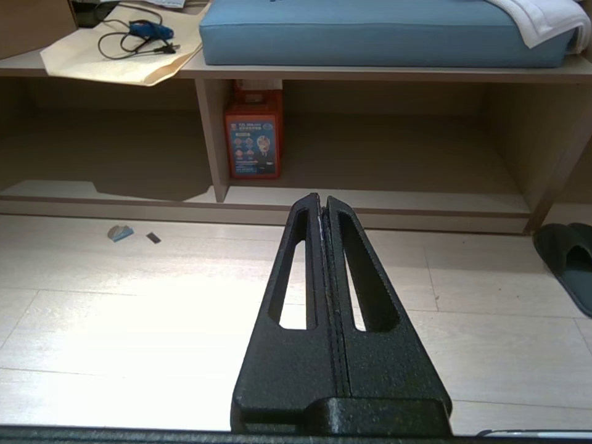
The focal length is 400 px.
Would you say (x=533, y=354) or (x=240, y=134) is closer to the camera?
(x=533, y=354)

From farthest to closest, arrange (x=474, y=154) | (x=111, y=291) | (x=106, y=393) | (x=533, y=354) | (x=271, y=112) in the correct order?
(x=474, y=154), (x=271, y=112), (x=111, y=291), (x=533, y=354), (x=106, y=393)

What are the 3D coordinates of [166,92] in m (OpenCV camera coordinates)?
(-0.441, -0.442, 1.361)

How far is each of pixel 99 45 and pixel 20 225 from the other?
57.0 cm

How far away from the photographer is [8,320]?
2.871 feet

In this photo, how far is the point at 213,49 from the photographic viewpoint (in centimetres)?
81.0

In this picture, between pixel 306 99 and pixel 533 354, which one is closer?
pixel 533 354

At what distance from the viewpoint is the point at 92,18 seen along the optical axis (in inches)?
40.23

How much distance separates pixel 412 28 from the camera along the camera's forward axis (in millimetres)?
771

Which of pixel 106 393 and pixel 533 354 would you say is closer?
pixel 106 393

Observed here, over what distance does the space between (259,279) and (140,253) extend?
327mm

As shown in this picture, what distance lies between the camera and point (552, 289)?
935mm

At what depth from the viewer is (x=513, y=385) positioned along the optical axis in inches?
30.40

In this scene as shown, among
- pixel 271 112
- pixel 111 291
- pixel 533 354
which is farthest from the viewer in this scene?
pixel 271 112

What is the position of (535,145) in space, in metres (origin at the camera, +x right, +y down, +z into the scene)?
(0.593, -0.191, 1.005)

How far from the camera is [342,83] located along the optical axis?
131.3 centimetres

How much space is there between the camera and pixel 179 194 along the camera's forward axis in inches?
42.33

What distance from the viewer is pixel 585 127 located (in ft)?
2.780

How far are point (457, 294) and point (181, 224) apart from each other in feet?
2.368

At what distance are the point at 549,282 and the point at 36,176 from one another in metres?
1.387

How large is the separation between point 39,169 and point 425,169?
1122 mm

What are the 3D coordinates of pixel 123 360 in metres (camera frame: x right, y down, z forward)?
(-0.353, 0.282, 0.805)

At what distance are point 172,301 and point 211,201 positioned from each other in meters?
0.286
